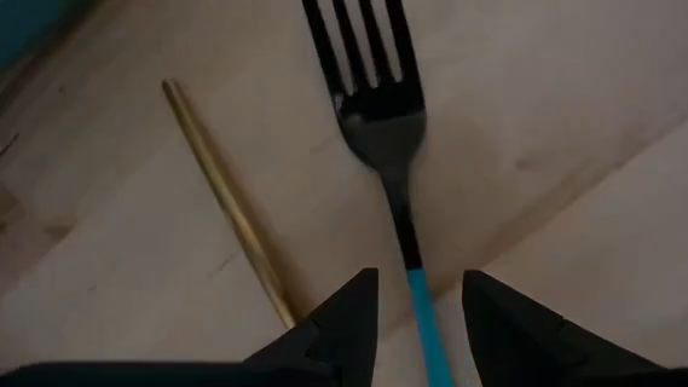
**An arrow drawn on the photo from the thin gold handle located at x=231, y=206 to the dark-tined fork located at x=385, y=121 points which way horizontally, left or right?**
Right

**Pulling the thin gold handle located at x=231, y=206 to centre it in the picture: is the trailing edge its left or right side?**
Left

**If this photo were flipped upside down, would the dark-tined fork located at x=385, y=121 appear below the thin gold handle located at x=231, y=206?**
Yes

**Starting a slow downward pan at the top of the picture, which would a viewer see before the other: the thin gold handle located at x=231, y=206 or the dark-tined fork located at x=385, y=121?**
The dark-tined fork

